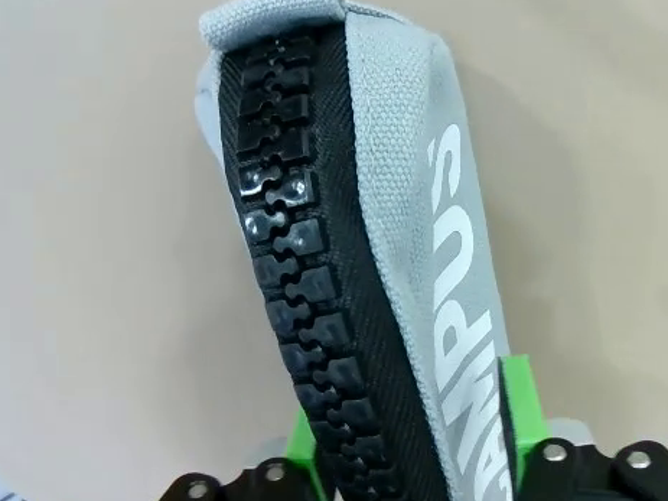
**Question:** Need depth of the point at (103, 3) from the camera. Answer in millimeters.
**Answer:** 163 mm.

**Question:** please estimate depth for the point at (456, 353)
Answer in millimeters.
**Answer:** 145 mm.

**Question:** Give me the range from the camera to the point at (409, 435). Answer in millimeters.
**Answer:** 92 mm.

**Question:** How far is the point at (221, 370) from me, looking through this camera? Answer in millimeters.
**Answer:** 203 mm.

